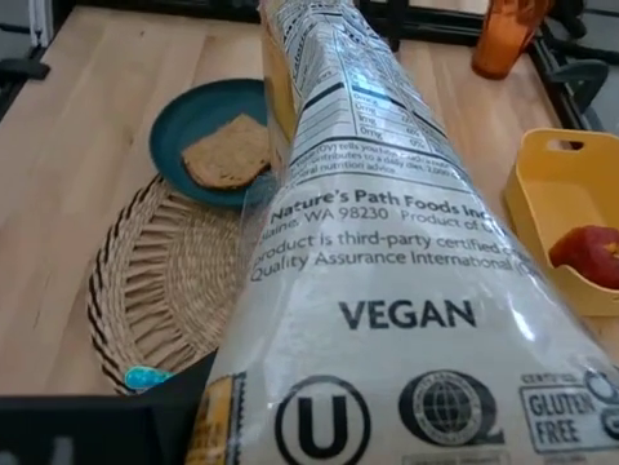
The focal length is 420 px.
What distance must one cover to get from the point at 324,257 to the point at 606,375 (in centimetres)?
4.7

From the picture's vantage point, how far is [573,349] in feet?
0.197

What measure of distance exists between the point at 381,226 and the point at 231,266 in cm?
35.2

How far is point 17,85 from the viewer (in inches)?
21.49

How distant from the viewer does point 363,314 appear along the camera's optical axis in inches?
2.48

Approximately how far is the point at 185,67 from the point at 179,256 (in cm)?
30.3

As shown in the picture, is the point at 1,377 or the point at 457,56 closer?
the point at 1,377

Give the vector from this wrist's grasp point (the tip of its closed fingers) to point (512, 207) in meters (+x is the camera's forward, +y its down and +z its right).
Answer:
(0.350, -0.048, 0.212)

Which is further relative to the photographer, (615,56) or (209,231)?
(615,56)

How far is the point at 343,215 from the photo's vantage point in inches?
3.02

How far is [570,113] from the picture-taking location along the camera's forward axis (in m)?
0.573

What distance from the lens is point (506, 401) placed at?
2.15 inches

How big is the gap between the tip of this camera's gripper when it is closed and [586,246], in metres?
0.344

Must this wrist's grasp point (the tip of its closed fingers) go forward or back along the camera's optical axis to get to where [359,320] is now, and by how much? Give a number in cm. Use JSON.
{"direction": "back", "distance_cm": 4.5}

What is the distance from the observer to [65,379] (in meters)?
0.351

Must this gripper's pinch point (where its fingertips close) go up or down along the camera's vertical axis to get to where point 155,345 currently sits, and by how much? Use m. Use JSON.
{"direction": "down", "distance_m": 0.077}

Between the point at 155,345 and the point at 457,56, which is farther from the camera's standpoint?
the point at 457,56

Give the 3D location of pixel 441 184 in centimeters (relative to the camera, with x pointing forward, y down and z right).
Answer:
(8.5, -1.0, 2.7)

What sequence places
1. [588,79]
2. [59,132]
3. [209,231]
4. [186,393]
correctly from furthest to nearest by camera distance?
[588,79] > [59,132] > [209,231] > [186,393]

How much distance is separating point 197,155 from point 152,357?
0.720 feet

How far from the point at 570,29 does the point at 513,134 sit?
2417 millimetres

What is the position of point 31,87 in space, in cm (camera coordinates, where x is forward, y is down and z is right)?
(54.6, -18.0, -34.2)

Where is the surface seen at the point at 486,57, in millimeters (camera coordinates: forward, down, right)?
(611, -265, 269)

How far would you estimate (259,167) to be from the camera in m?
0.466

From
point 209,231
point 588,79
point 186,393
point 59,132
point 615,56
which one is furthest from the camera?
point 615,56

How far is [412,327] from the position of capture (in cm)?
6.1

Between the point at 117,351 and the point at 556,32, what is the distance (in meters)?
2.843
